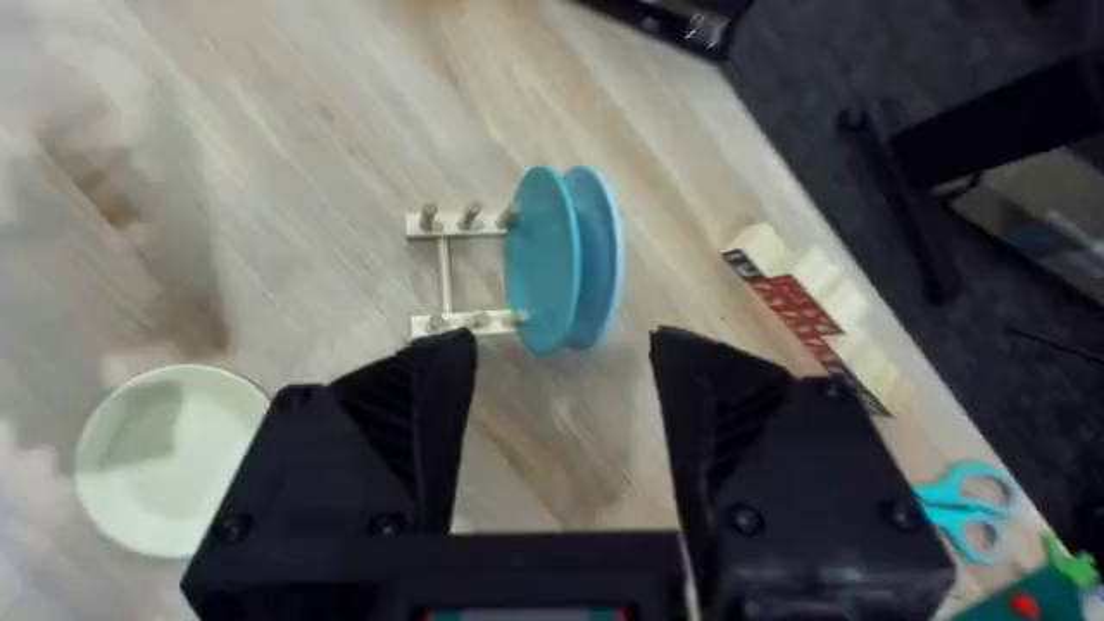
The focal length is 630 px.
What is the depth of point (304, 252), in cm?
41.2
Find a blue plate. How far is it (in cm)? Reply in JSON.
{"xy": [542, 238], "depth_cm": 38.0}
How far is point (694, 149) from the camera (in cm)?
48.5
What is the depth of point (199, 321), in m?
0.394
